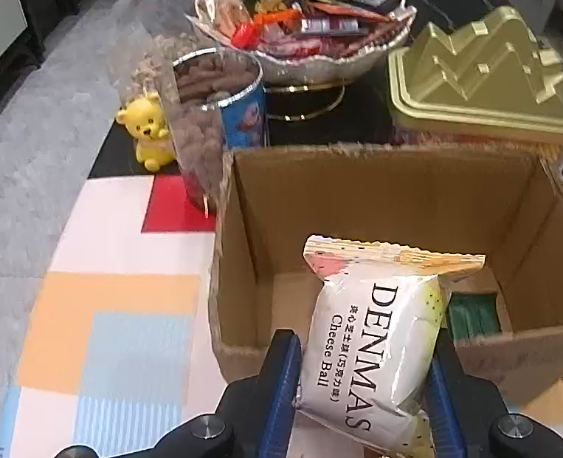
How far is the tiered snack bowl near (307, 20) from where the picture was taken? Answer in a sentence.
The distance between the lens and the tiered snack bowl near (307, 20) is 18.9 inches.

I'd like the distance from the camera to the gold tin near (477, 86). Answer in a sentence.
Seen from the camera, the gold tin near (477, 86) lies at a depth of 14.9 inches.

Looking at this photo, what's the depth of the colourful mat near (105, 315)? Answer in a sentence.
The colourful mat near (105, 315) appears at a camera distance of 15.9 inches.

For this photo, is the open cardboard box near (548, 199) or the yellow bear toy near (144, 126) closer to the camera? Answer in a sentence.
In the depth comparison of the open cardboard box near (548, 199) and the yellow bear toy near (144, 126), the closer one is the open cardboard box.

Next: the green packet near (473, 315) or point (417, 292), which is closer to the camera? Answer in a sentence.
Between point (417, 292) and the green packet near (473, 315), the nearer to the camera turns out to be point (417, 292).

Out of point (64, 442) and point (246, 448), which one is the farther away? Answer in a sentence.
Of point (64, 442) and point (246, 448), the one sitting further away is point (64, 442).

The yellow bear toy near (144, 126) to the green packet near (473, 315), how far? Answer in a sentence.
The yellow bear toy near (144, 126) and the green packet near (473, 315) are 15.0 inches apart.

